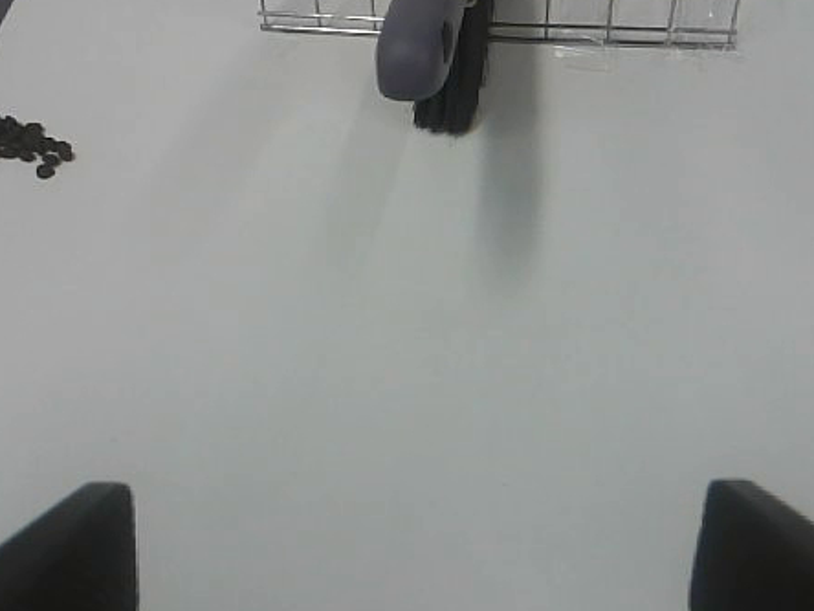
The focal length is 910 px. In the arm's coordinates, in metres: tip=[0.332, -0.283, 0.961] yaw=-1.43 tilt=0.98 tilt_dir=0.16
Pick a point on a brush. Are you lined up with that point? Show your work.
Brush: at (435, 0)
Where the gripper would land, going straight down: below the image
Error right in the image ≈ 0.010 m
Error up in the image ≈ 0.264 m
Image right, in the arm's axes = (cos(yaw), sin(yaw)) = (cos(-1.43), sin(-1.43)) = (0.140, -0.990)
Image up, in the arm's axes = (-sin(yaw), cos(yaw)) = (0.990, 0.140)
Move = error right * image right + error up * image up = 0.010 * (0.140, -0.990) + 0.264 * (0.990, 0.140) = (0.263, 0.027) m
New position = tip + move = (0.332, -0.283) + (0.263, 0.027) = (0.595, -0.256) m
Distance to move = sqrt(0.263^2 + 0.027^2) = 0.264 m
Lined up (within 0.02 m)? 0.264 >= 0.02, so no
